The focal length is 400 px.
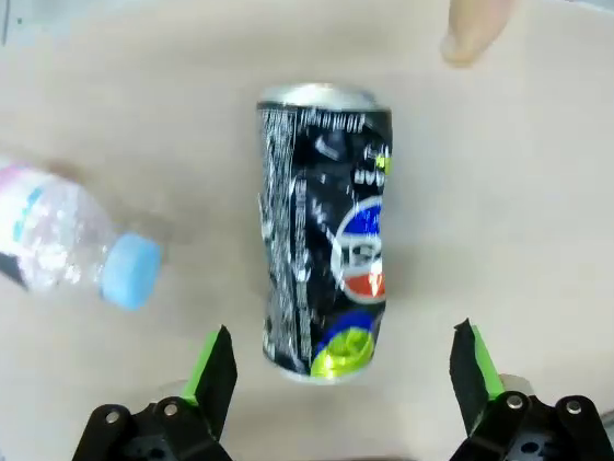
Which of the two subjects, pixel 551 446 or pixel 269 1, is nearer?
pixel 551 446

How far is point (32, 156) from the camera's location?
0.178 metres

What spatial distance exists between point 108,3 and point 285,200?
3.894 feet

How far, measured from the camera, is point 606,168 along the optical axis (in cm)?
17.5

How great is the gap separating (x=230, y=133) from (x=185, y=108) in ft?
0.080

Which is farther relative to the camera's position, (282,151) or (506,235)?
(506,235)

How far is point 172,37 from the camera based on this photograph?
16.2 centimetres

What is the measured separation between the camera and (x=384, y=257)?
0.191 metres

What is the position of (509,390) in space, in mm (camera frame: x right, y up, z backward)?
(56, -45, -95)

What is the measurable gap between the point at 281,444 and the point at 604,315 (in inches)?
8.81

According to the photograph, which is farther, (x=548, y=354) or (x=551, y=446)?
(x=548, y=354)

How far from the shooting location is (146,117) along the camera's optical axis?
6.81 inches

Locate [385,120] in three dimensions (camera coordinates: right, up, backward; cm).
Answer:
(2.7, 3.8, -13.4)

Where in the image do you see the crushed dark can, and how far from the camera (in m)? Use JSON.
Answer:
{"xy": [326, 240], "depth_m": 0.142}

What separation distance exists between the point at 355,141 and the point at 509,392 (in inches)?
3.64

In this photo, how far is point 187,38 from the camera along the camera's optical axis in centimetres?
16.2

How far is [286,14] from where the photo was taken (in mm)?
160

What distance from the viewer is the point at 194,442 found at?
3.23 inches

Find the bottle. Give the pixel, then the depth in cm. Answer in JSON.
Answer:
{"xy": [58, 233], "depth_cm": 14.4}
